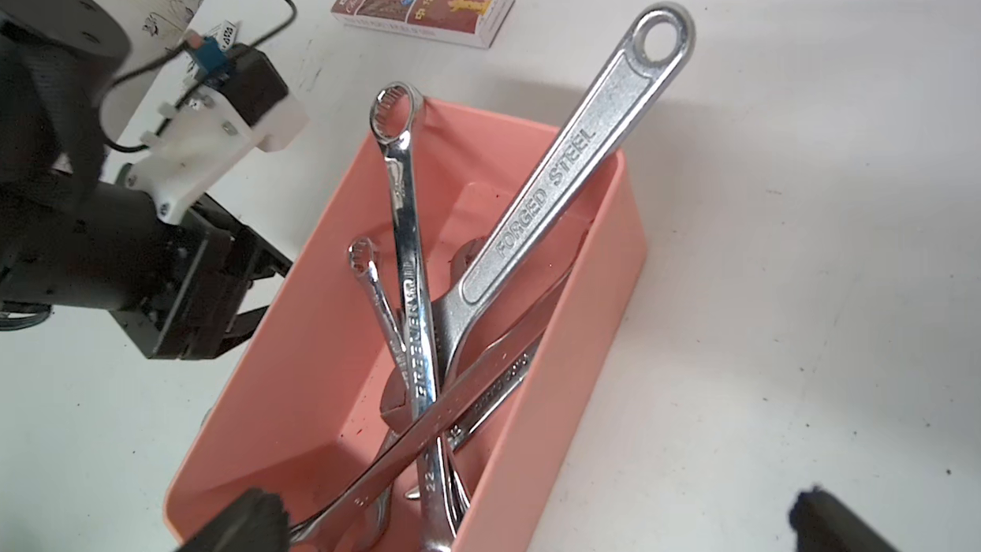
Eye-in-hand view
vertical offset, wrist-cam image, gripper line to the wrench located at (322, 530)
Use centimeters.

Down 15.6 cm

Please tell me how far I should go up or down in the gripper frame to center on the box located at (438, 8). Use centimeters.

Up 3.7 cm

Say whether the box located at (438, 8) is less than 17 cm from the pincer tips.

No

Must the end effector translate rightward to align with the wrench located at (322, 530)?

No

